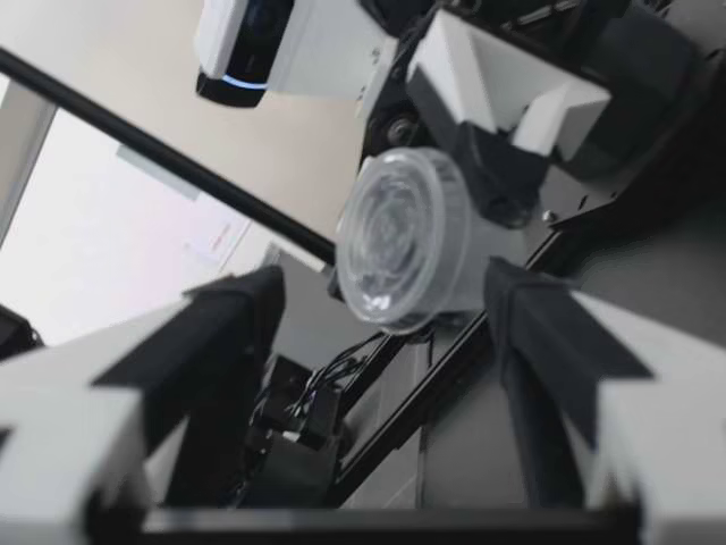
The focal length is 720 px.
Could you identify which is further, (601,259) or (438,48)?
(601,259)

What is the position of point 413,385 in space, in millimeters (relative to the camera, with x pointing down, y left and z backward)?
(105, -55, -739)

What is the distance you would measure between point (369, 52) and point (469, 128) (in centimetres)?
11.9

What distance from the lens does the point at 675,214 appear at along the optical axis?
46.0 cm

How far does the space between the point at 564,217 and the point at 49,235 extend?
2257mm

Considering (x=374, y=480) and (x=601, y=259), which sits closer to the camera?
(x=601, y=259)

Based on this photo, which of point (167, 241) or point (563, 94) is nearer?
point (563, 94)

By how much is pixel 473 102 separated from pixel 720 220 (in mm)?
276

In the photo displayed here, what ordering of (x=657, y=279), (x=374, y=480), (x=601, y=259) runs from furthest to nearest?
(x=374, y=480) → (x=601, y=259) → (x=657, y=279)

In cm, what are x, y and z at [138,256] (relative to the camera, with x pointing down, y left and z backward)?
(-9.0, 74.6, -244.4)

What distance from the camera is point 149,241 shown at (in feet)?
7.950

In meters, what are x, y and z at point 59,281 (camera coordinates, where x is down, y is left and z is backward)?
(-0.005, 1.035, -2.492)

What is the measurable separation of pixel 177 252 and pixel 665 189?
2126 mm

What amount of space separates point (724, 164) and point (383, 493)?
15.54 inches

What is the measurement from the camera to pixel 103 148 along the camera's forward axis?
7.607 feet

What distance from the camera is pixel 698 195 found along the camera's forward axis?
0.445 metres

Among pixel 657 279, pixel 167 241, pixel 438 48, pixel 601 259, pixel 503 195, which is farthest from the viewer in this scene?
pixel 167 241

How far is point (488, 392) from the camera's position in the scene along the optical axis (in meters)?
0.571

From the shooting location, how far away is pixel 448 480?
54.4 centimetres

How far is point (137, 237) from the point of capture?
7.942 feet

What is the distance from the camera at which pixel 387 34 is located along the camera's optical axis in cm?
28.5

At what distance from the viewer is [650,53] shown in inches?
17.52

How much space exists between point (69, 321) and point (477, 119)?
2584 mm
